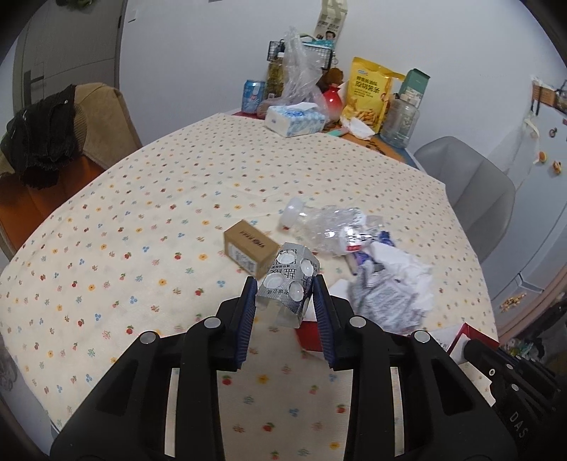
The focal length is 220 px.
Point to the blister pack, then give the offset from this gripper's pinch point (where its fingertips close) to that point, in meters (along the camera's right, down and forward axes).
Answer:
(289, 282), offset (0.003, -0.005, -0.016)

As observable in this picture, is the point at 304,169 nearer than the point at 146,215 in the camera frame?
No

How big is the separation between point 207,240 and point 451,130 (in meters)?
1.169

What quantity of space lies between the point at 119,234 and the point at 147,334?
19.5cm

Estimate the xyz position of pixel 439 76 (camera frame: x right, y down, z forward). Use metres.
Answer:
(0.723, -0.699, 0.624)

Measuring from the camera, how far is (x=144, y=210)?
0.232m

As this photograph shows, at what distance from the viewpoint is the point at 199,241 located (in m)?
0.217

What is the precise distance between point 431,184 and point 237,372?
2.022ft

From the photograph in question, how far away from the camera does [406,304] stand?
0.147 m

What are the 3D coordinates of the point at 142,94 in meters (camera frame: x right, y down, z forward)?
(-0.962, -0.909, 1.058)

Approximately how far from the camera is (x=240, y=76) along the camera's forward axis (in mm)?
897

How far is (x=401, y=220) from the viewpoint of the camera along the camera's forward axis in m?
0.320

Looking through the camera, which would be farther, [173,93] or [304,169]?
[173,93]

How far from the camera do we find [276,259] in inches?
4.99

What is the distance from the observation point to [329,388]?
131 mm

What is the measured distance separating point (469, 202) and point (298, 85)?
74.3 centimetres

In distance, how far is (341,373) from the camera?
0.462 feet

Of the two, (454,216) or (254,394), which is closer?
(254,394)
